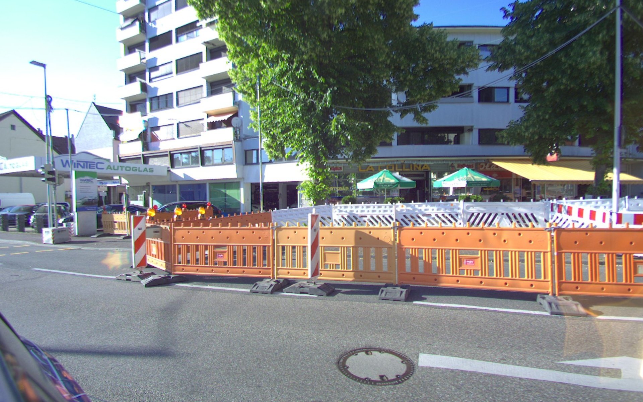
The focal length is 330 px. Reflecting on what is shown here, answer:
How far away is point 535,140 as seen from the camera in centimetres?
1153

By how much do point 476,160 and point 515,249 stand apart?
17.4m

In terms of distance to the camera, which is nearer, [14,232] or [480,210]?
[480,210]

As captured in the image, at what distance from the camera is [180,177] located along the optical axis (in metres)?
27.8

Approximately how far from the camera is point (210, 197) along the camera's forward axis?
27305 millimetres

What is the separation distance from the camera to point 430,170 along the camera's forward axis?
2142 cm

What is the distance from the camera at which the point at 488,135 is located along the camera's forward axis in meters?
21.7

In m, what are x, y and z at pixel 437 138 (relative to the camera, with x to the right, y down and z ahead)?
(8.31, -4.11, 23.00)

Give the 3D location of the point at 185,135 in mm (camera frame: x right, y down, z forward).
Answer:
(-11163, -5304, 28475)

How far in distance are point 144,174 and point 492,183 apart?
79.5ft

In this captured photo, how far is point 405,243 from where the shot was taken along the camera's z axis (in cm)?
535

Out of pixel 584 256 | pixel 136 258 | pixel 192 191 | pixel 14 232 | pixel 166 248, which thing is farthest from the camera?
pixel 192 191

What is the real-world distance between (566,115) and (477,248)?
917 centimetres

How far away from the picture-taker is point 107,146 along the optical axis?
53.3m

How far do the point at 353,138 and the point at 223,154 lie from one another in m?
15.8

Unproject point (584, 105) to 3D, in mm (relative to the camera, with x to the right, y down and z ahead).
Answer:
(9079, -3111, 11311)

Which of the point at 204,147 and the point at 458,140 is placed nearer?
the point at 458,140

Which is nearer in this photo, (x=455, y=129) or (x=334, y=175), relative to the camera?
(x=334, y=175)

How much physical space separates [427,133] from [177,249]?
20.2 m

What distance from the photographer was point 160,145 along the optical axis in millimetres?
29950

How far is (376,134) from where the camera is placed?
43.2ft

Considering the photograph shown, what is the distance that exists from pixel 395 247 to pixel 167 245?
4.40m

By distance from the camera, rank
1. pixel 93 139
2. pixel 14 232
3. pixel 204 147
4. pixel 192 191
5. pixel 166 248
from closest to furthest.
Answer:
pixel 166 248 → pixel 14 232 → pixel 204 147 → pixel 192 191 → pixel 93 139
